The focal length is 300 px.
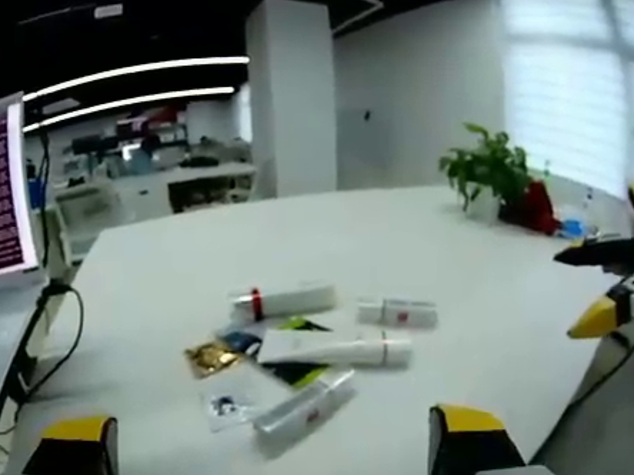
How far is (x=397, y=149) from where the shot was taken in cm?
327.8

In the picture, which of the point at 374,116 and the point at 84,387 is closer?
the point at 84,387

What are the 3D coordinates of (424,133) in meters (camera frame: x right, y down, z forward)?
(1.138, -1.092, 2.905)

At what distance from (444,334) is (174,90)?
6460 mm

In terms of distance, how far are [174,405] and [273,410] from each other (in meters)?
0.12

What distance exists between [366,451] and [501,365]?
232 millimetres

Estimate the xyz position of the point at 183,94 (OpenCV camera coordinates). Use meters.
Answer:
(-2.578, -3.012, 5.308)

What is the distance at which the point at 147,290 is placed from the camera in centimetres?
51.7

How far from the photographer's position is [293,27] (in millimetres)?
2594

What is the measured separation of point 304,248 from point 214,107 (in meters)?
6.11

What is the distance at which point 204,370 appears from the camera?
0.33 m

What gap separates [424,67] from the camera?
2.67 metres

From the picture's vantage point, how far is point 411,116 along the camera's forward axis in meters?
2.99

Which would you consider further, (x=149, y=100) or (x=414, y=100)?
(x=149, y=100)

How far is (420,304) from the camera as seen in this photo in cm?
43.1

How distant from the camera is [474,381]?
313mm
